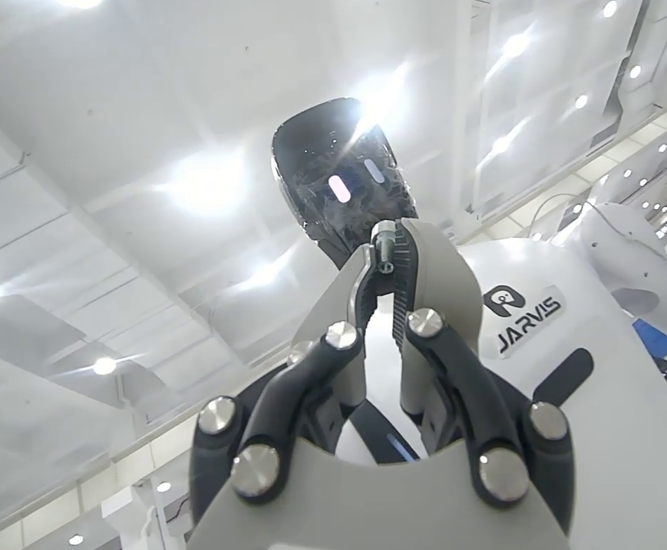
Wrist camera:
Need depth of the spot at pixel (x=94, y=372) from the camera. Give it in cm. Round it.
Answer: 484
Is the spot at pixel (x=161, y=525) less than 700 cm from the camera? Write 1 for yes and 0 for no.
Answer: 1
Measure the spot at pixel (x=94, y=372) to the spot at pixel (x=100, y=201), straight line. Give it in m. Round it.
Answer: 2.49
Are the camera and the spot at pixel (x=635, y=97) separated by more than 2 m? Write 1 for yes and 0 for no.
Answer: 1
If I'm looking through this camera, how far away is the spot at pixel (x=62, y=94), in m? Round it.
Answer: 3.04
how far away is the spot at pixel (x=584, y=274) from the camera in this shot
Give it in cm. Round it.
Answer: 31
